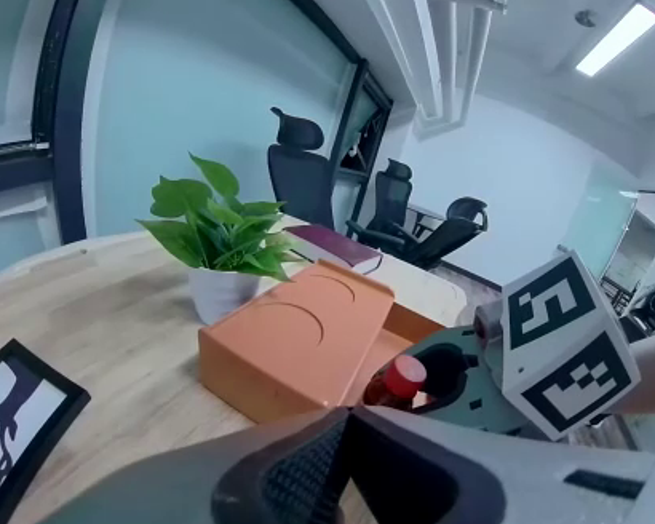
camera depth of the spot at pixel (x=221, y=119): 98 cm
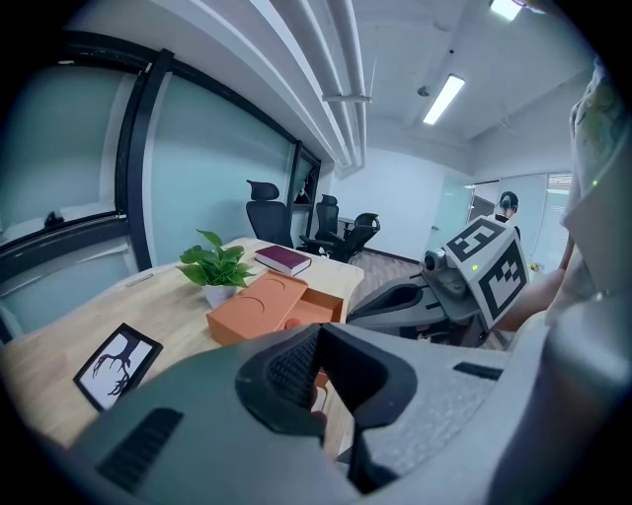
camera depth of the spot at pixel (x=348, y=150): 242 cm
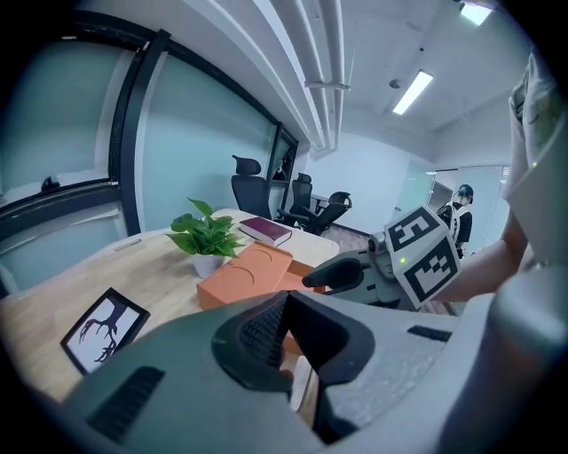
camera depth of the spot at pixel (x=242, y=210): 99 cm
